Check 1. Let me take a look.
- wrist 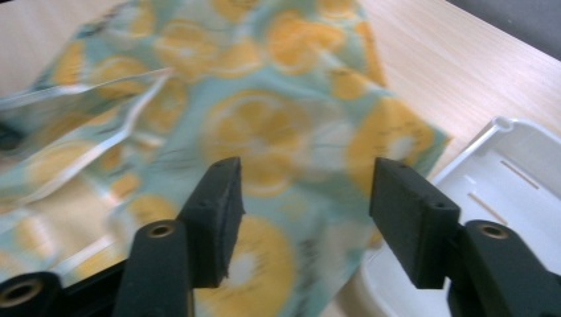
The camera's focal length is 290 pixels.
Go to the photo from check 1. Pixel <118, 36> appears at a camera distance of 25.4 cm.
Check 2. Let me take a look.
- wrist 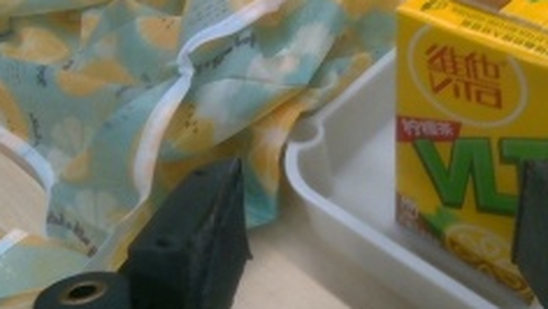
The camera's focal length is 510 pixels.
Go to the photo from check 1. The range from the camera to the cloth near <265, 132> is 19.6 cm.
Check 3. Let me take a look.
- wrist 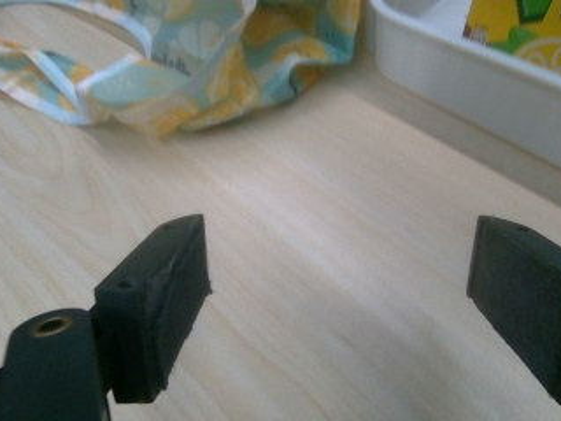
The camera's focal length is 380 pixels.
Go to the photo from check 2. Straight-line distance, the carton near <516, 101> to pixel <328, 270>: 11.2 cm.
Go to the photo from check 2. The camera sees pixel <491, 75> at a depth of 12.4 cm.
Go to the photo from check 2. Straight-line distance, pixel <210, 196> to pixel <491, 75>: 8.1 cm.
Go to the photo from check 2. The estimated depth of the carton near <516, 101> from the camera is 12.3 cm.
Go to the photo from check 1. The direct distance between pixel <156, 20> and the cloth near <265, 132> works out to 15.9 cm.
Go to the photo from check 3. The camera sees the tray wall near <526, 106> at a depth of 13.8 cm.
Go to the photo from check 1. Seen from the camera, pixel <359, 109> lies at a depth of 18.1 cm.
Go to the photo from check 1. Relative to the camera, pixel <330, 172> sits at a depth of 17.7 cm.
